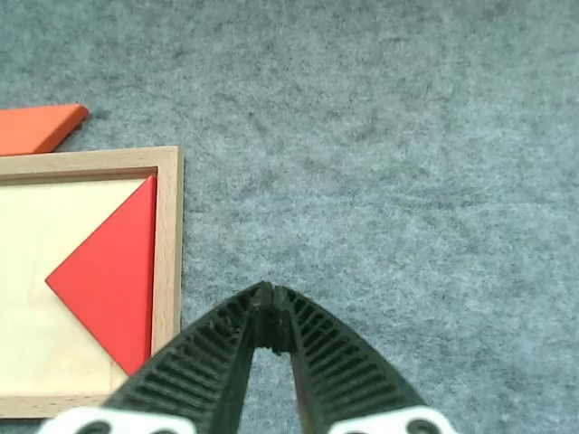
- In the actual world, pixel (x=481, y=259) is how far from pixel (x=345, y=202)? Measure in inches.
- 2.6 in
- In the actual world, pixel (x=211, y=224) is how far from pixel (x=398, y=85)? Measure in inches.
- 4.5 in
- In the actual world, pixel (x=270, y=180) is how far from pixel (x=14, y=413)? Measure in inches.
- 6.0 in
